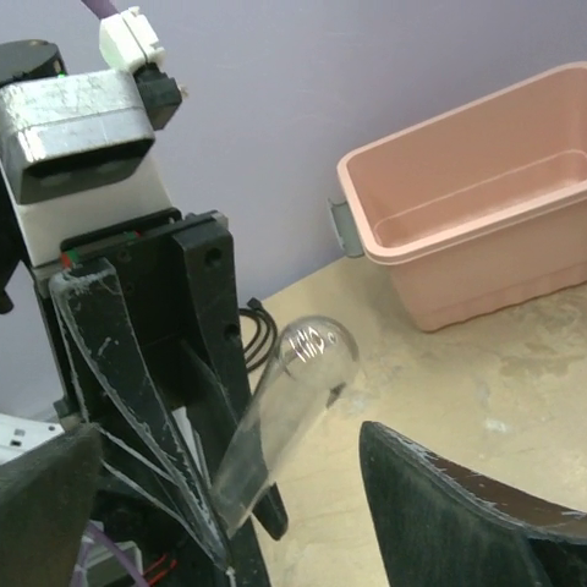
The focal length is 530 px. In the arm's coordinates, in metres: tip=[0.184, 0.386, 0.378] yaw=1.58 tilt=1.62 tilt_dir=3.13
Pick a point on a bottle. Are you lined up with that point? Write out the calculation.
Bottle: at (311, 372)
Spot straight below the gripper: (249, 460)
Offset right in the image ≈ 0.031 m
Offset up in the image ≈ -0.009 m (measured parallel to the ground, though from here the point appears above the landing spot)
Image right, in the arm's axes = (cos(yaw), sin(yaw)) = (cos(1.58), sin(1.58)) = (-0.009, 1.000)
Image up, in the arm's axes = (-sin(yaw), cos(yaw)) = (-1.000, -0.009)
Move = offset right * image right + offset up * image up = 0.031 * (-0.009, 1.000) + (-0.009) * (-1.000, -0.009) = (0.009, 0.031) m
New position = tip + move = (0.184, 0.386) + (0.009, 0.031) = (0.193, 0.417) m
Length of the move = sqrt(0.009^2 + 0.031^2) = 0.032 m
Lined up (within 0.02 m)? 0.032 >= 0.02, so no
